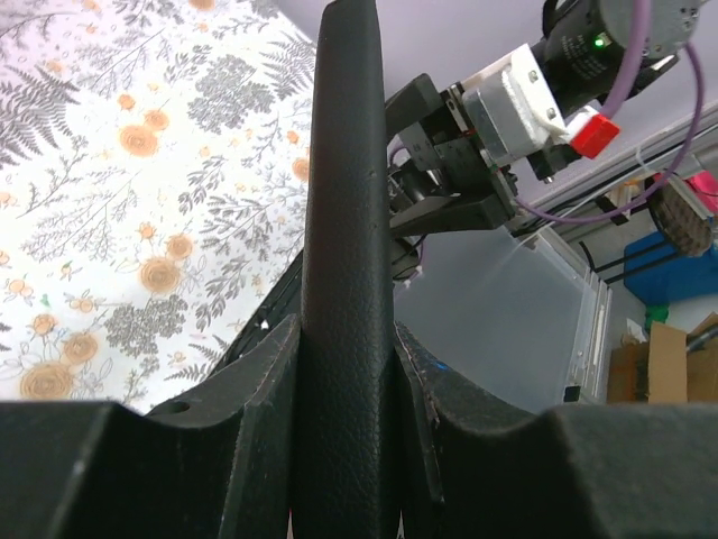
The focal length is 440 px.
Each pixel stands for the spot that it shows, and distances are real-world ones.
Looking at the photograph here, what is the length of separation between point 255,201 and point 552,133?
16.94 inches

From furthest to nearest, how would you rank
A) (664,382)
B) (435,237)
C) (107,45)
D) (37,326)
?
(664,382)
(435,237)
(107,45)
(37,326)

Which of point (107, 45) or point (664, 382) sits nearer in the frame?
point (107, 45)

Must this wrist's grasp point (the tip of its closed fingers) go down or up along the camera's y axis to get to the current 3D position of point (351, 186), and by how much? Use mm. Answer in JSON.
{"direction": "up", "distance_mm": 45}

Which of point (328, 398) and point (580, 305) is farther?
point (580, 305)

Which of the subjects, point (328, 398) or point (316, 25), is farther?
point (316, 25)

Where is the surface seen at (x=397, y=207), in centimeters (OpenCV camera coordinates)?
(5.7, -7.9, 52.7)

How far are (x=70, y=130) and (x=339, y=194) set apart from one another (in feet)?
1.59

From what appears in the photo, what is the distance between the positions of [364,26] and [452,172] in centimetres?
14.4

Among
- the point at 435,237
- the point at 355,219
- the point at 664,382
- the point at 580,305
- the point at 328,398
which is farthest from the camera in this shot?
the point at 664,382

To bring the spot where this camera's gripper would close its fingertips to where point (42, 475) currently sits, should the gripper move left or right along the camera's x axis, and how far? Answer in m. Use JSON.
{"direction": "left", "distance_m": 0.020}

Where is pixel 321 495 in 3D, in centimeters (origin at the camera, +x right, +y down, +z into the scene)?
(-0.6, 4.6, 9.2)

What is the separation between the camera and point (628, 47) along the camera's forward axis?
0.23 meters

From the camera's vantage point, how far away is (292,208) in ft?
1.98

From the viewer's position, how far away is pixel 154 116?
545mm

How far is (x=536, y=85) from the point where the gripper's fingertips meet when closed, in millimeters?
148

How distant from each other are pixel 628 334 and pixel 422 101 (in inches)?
103.30

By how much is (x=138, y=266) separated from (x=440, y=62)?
566 millimetres

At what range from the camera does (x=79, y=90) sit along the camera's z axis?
1.666ft

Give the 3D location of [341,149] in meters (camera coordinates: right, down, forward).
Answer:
(-0.003, -0.041, 0.147)

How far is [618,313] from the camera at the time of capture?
2.40 metres

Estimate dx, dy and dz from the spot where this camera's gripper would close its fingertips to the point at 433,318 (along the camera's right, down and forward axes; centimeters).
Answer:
(12.7, 5.0, 51.7)

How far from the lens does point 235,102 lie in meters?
0.61

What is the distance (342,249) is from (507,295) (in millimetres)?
705

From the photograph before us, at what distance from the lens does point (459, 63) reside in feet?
2.33

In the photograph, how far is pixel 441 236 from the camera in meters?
0.74

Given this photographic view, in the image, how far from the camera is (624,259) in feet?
6.65
